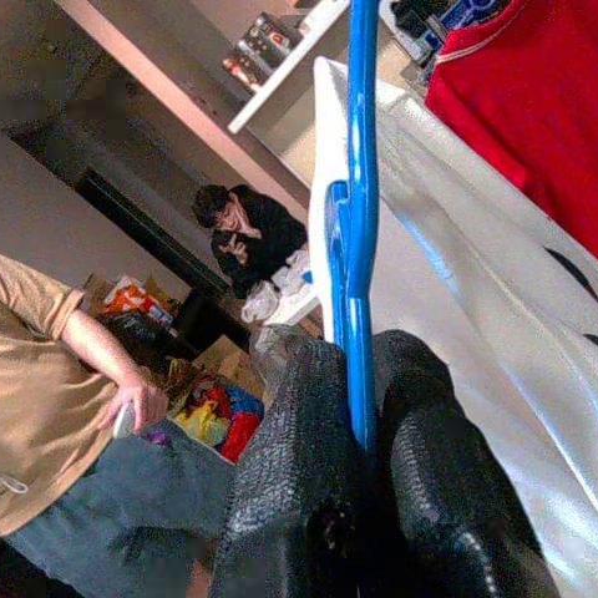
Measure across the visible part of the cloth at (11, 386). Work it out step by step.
Physical span ≈ 53.3 cm
Edge pixels: (11, 259), (11, 531)
Span in pixels = 531 - 259 = 272 px
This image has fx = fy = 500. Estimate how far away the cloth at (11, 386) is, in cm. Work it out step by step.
Depth = focal length · physical span / span in pixels = 500 · 53.3 / 272 = 98.0 cm
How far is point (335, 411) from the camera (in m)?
0.068
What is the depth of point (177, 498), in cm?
102.7
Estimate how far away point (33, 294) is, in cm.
103.1
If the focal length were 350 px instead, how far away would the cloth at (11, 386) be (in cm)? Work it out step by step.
Depth = focal length · physical span / span in pixels = 350 · 53.3 / 272 = 68.6 cm
